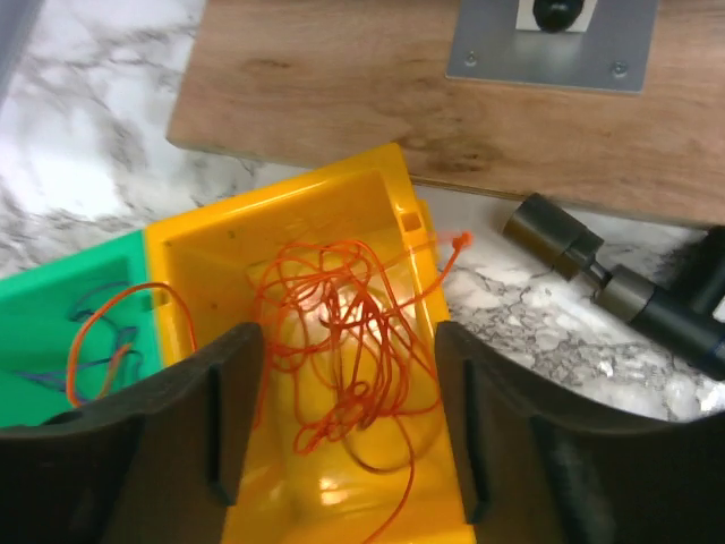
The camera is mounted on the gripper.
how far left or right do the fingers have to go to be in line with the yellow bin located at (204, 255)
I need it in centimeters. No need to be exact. left: 7
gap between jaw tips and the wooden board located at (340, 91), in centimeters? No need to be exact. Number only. 17
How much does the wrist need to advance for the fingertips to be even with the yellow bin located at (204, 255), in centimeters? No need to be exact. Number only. 7
